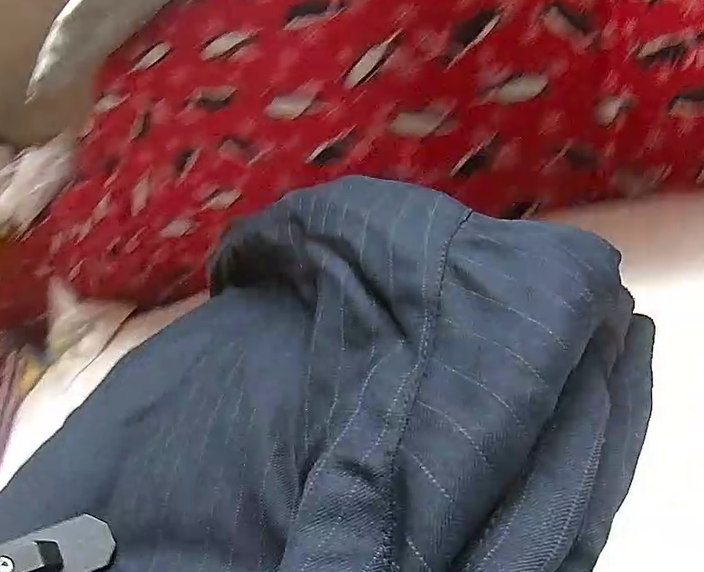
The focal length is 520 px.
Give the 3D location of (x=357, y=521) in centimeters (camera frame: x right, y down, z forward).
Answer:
(0.1, 4.4, 9.0)

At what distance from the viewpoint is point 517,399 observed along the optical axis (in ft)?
0.303

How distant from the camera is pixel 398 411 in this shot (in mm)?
102

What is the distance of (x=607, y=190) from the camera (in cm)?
34.5

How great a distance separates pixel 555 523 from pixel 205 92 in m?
0.404

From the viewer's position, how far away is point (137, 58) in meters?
0.387

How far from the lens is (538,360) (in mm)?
97

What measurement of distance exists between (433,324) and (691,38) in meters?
0.301

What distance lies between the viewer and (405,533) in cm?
8.4

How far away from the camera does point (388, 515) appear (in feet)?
0.294

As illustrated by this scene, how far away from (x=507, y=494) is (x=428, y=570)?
0.071ft

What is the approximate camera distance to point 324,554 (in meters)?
0.086

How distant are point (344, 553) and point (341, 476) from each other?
0.65 inches

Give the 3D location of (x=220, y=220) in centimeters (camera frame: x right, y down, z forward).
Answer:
(-12.3, -6.5, 47.5)

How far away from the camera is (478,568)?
0.258 ft

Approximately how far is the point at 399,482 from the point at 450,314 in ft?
0.128

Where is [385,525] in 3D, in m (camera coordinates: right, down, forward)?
(0.006, 0.044, 0.088)
